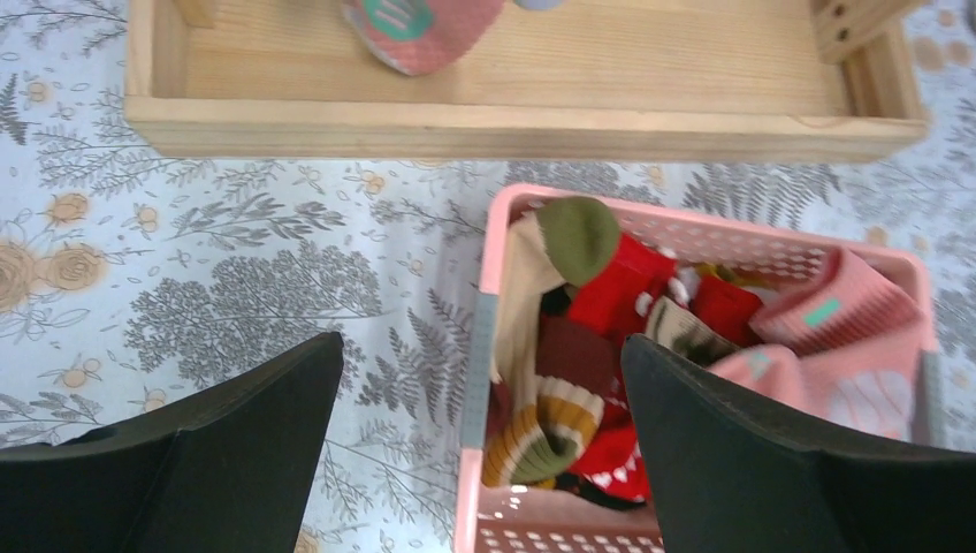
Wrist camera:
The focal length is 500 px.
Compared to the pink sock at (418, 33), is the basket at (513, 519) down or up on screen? down
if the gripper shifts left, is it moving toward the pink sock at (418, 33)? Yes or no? yes
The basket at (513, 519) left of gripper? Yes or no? no
